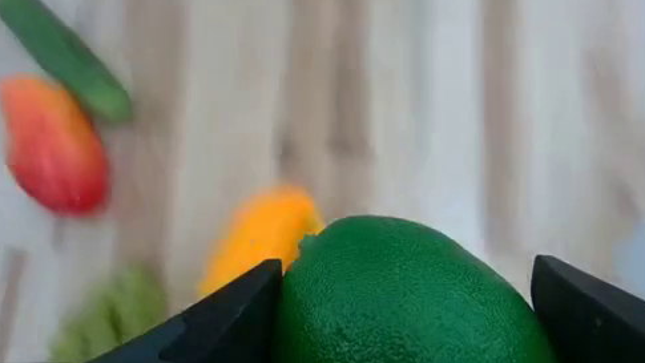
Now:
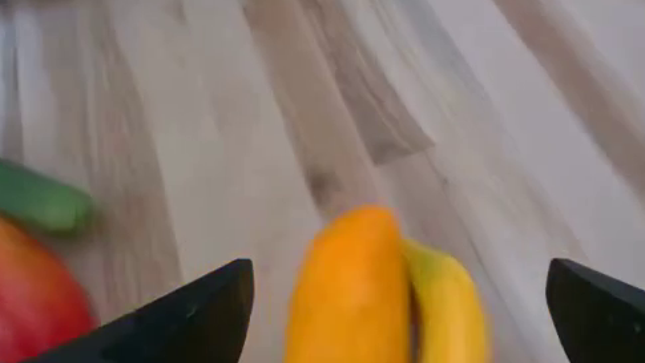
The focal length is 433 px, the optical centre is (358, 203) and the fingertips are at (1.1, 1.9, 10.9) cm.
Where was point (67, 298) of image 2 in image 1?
[96, 167]
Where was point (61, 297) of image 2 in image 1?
[93, 166]
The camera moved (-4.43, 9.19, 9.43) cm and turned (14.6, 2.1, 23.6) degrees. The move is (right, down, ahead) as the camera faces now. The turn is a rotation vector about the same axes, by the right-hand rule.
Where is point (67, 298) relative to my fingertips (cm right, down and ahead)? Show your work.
In image 1: (96, 167)
Lens distortion: small
Without the rotation = (96, 167) rotated by (-14.6, -2.1, -23.6) degrees = (93, 395)
Parallax in y = 395 − 298 = 97 px
Pixels from centre = 395 − 203 = 192 px
Depth = (focal length × move down − pixels from centre × move ahead) ÷ parallax = (433 × 9.19 − 192 × 9.43) ÷ 97 = (3979.27 − 1810.56) ÷ 97 = 2168.71 ÷ 97 = 22.4 cm
Right of the camera ≈ -15.3 cm
Down from the camera ≈ 5.0 cm
Offset = (right, down, depth) − fingertips = (-15.3, 5.0, 22.4) − (1.1, 1.9, 10.9) = (-16.4, 3.1, 11.5) cm
Between the fingers? no
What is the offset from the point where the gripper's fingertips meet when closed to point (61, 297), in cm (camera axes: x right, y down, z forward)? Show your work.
In image 1: (93, 166)
Lens distortion: small
Without the rotation = (93, 166) rotated by (-14.6, -2.1, -23.6) degrees = (90, 396)
Parallax in y = 396 − 297 = 99 px
Pixels from centre = 396 − 203 = 193 px
Depth = (focal length × move down − pixels from centre × move ahead) ÷ parallax = (433 × 9.19 − 193 × 9.43) ÷ 99 = (3979.27 − 1819.99) ÷ 99 = 2159.28 ÷ 99 = 21.8 cm
Right of the camera ≈ -15.2 cm
Down from the camera ≈ 4.8 cm
Offset = (right, down, depth) − fingertips = (-15.2, 4.8, 21.8) − (1.1, 1.9, 10.9) = (-16.3, 2.9, 10.9) cm
Between the fingers? no
